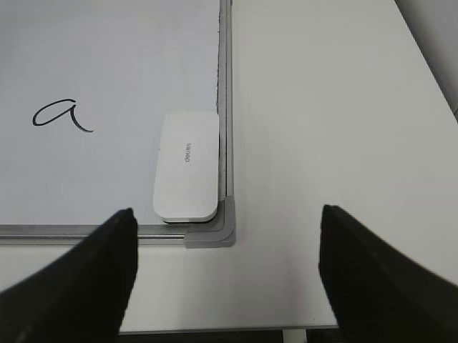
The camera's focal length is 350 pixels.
Q: From where this photo was taken, how far away is the eraser near (187, 165)?
A: 34.7 cm
Q: From where this photo was taken, how far away is the blackboard near (107, 64)?
A: 46.5 cm
Q: distance left right from fingers to the blackboard near (107, 64)?
A: left by 15.0 cm
Q: How far do I need to slide sideways to line up with the eraser near (187, 165)?
A: left by 3.5 cm
